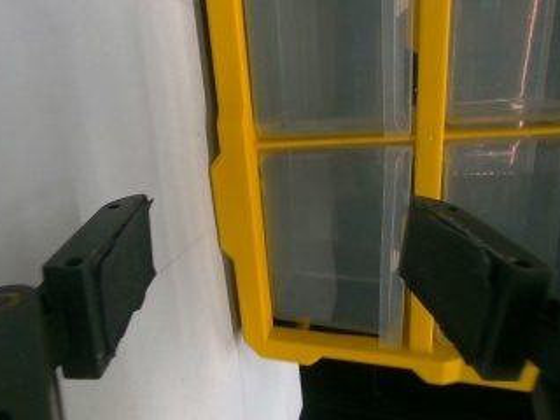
Could you figure out which of point x=231, y=132 and point x=63, y=175 is farther away? -> Point x=231, y=132
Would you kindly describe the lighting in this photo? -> Rather dim
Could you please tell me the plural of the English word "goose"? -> Geese
Please report the distance between the lens and the organiser located at x=235, y=175. -> 20.9cm
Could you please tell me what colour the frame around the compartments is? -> The frame is yellow.
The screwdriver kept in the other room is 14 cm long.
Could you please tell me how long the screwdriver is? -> The screwdriver is 14 cm long.
Can you tell if point x=247, y=336 is closer to the camera than point x=156, y=139? Answer yes or no. -> No
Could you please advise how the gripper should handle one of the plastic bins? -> Gently, without squeezing too hard
